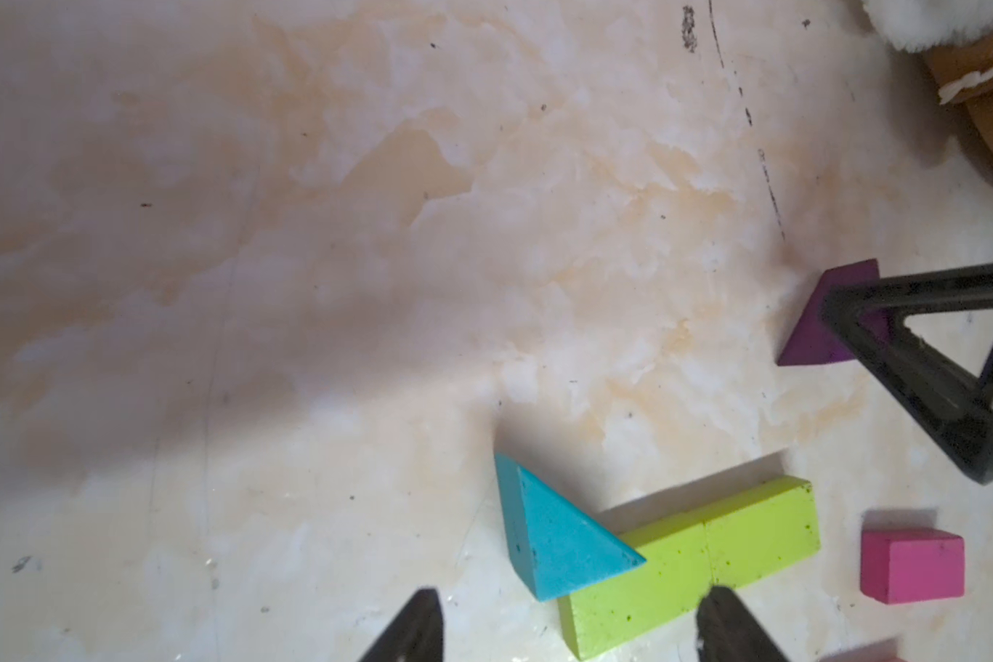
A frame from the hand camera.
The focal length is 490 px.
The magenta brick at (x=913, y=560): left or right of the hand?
right

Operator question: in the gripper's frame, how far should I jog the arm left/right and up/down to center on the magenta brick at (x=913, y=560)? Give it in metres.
right 0.17, down 0.11

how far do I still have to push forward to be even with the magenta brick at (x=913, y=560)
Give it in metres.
0.11

